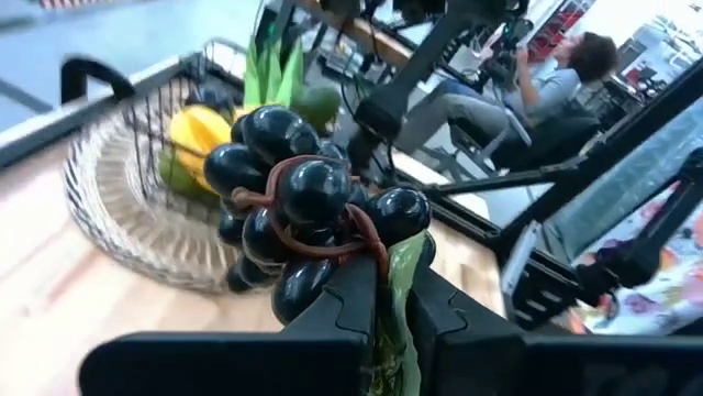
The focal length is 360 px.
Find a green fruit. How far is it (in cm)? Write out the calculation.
Pixel: (315, 103)
Edge pixels: (304, 89), (335, 117)
Apparent span = sqrt((335 - 304)^2 + (117 - 89)^2) = 42 px
True span ≈ 6.4 cm
Distance = focal length * true span / apparent span = 360 * 6.4 / 42 = 54.9 cm
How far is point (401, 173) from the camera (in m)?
0.772
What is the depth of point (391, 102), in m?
0.620
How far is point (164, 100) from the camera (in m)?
0.581
